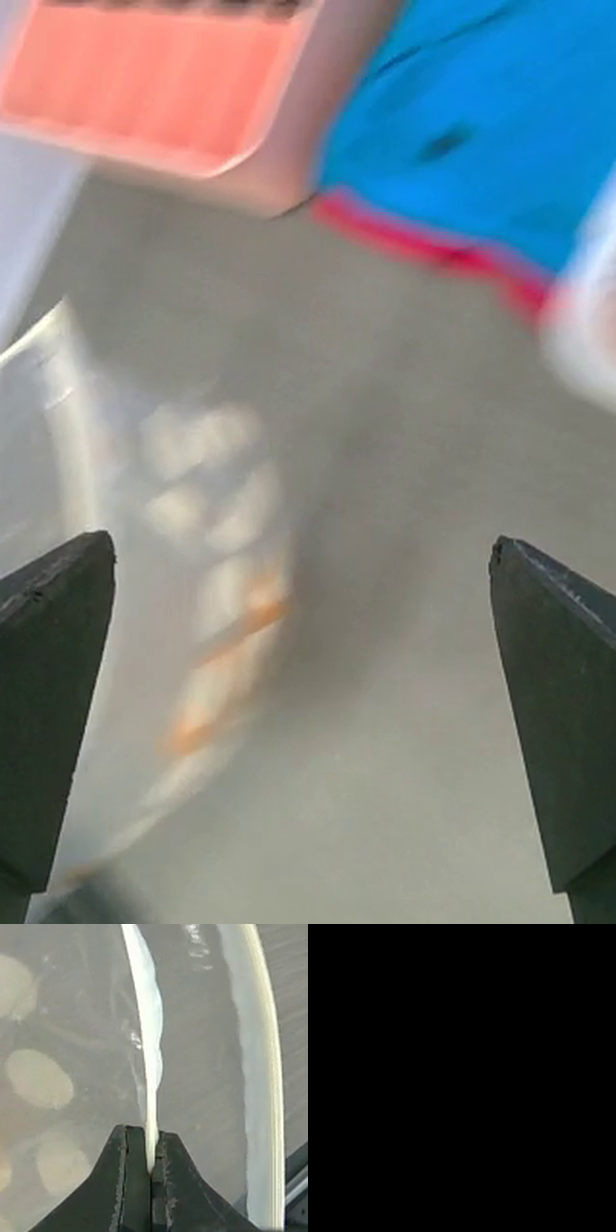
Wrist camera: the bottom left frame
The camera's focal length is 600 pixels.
Question: Pick the nearer of the point at (304, 1064) and the point at (198, 1078).
Answer: The point at (198, 1078).

Question: Pick the nearer of the point at (295, 1028) and the point at (164, 1068).
Answer: The point at (164, 1068).

Question: i need the depth for the point at (218, 1133)
Answer: Roughly 592 millimetres.

Question: Tell me the distance between the point at (164, 1068) and the point at (270, 944).
Answer: Roughly 226 millimetres.

Question: How long would a straight line from the point at (304, 1064) to the point at (198, 1078) be?
Answer: Roughly 210 millimetres.

